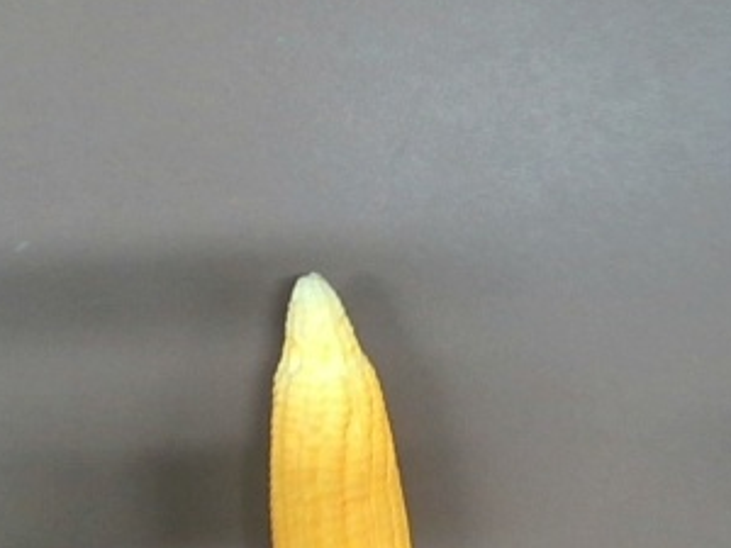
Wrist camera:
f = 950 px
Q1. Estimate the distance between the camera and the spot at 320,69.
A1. roughly 32.9 cm

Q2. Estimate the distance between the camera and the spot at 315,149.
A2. roughly 33.2 cm

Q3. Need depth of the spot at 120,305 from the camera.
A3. roughly 33.9 cm

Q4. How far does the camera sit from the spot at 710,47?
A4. roughly 32.5 cm

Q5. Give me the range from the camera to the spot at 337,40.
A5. roughly 32.8 cm

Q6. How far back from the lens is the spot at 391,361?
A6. roughly 33.9 cm

